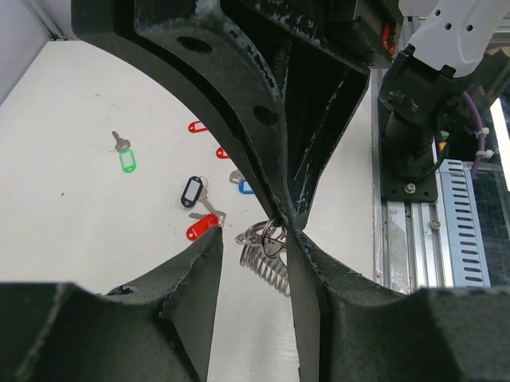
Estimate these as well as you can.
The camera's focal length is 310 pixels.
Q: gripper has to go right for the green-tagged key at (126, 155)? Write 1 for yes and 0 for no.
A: 0
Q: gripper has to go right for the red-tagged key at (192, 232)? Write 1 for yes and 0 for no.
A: 0
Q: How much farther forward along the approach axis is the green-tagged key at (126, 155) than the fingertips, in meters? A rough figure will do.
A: The approach-axis offset between the TCP and the green-tagged key at (126, 155) is 0.29m.
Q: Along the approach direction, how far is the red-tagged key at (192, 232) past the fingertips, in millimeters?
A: In the pointing direction, the distance still to close between the jaws and the red-tagged key at (192, 232) is 149mm.
